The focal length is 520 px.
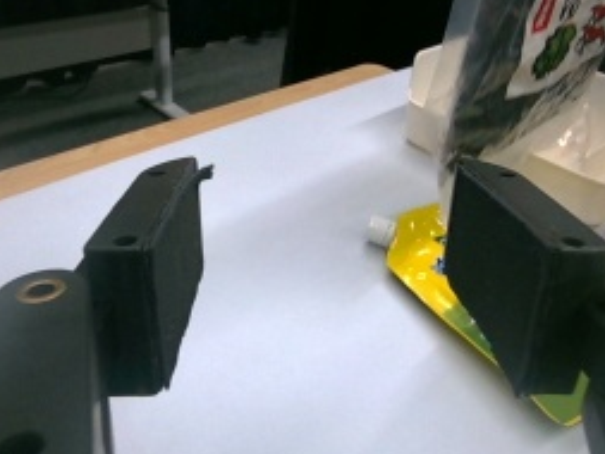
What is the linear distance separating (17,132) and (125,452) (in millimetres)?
1837

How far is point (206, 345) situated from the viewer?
0.319 m

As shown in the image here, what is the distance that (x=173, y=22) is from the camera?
236.0cm

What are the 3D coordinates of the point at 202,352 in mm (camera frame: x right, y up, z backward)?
(-61, -76, -314)

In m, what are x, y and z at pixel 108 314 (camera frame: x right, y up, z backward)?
(-0.030, -0.013, -0.079)

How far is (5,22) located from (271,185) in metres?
1.762

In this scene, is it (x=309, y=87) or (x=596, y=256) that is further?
(x=309, y=87)

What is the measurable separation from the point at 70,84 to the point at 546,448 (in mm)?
2245

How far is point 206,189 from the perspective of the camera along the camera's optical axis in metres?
0.457

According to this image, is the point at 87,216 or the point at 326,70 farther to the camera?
the point at 326,70

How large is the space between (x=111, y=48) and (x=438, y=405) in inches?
71.48

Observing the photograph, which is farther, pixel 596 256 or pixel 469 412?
pixel 469 412

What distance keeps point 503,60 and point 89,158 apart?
38.5 cm

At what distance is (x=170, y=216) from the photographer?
87mm

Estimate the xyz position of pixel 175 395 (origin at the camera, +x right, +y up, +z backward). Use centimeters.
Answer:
(-7.1, -9.4, -28.9)

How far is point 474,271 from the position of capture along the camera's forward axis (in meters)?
0.100

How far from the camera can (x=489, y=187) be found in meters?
0.096

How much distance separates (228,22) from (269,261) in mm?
2446

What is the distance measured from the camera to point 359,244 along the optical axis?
0.415 meters

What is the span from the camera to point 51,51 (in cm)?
164.5

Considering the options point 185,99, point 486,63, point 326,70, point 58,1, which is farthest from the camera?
point 185,99

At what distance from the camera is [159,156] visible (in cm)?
49.3

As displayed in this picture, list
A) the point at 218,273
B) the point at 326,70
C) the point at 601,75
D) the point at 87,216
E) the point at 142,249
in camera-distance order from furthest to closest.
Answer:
1. the point at 326,70
2. the point at 601,75
3. the point at 87,216
4. the point at 218,273
5. the point at 142,249
